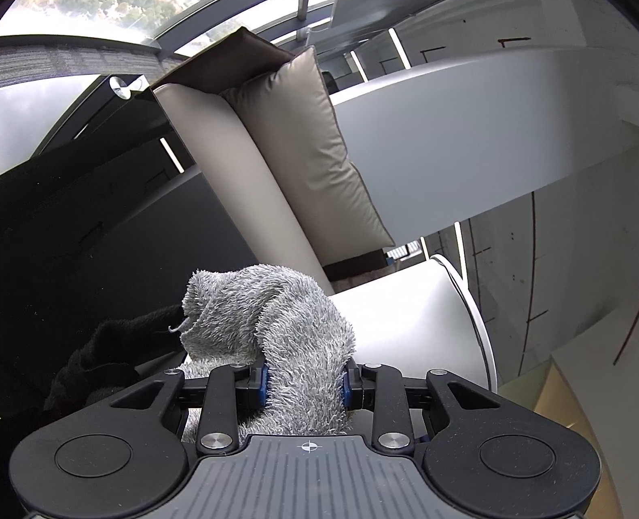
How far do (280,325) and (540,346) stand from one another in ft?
21.051

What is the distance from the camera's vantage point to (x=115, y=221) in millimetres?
241

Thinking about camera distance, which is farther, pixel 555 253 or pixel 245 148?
pixel 555 253

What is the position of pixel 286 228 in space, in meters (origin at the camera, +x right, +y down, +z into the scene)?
(-0.118, -0.111, 1.074)

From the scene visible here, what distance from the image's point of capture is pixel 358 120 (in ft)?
4.995

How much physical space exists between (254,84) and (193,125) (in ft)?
1.975

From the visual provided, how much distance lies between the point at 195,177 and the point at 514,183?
2.060 metres

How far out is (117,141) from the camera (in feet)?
0.860

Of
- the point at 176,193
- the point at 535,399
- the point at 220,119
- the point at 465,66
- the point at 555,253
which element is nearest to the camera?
the point at 176,193

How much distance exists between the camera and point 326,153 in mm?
1253

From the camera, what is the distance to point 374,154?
162.0 cm

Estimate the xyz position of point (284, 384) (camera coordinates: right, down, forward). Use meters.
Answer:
(-0.013, 0.047, 0.106)

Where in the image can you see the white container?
(418, 321)

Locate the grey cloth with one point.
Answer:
[276, 321]

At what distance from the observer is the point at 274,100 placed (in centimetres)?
109.5

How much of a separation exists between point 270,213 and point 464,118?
1378 millimetres

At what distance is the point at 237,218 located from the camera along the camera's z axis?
0.754 m

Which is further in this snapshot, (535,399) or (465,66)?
(535,399)

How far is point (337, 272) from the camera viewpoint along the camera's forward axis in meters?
1.718
